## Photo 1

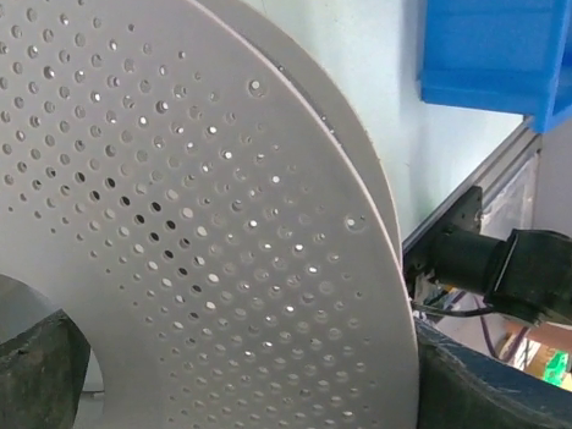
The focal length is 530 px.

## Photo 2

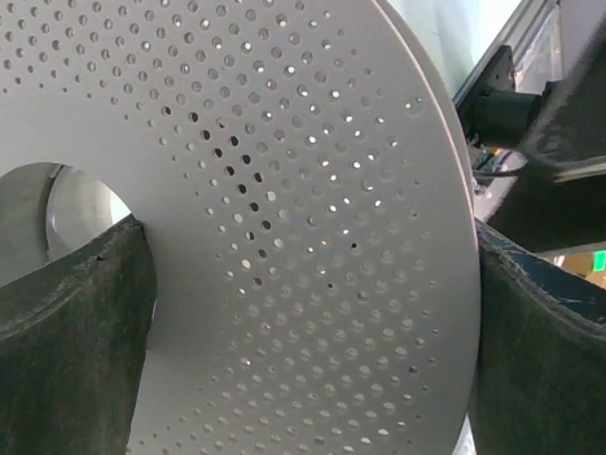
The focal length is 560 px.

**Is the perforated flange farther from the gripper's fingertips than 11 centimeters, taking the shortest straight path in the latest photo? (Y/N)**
N.

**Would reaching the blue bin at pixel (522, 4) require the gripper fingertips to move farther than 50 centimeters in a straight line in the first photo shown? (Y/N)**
N.

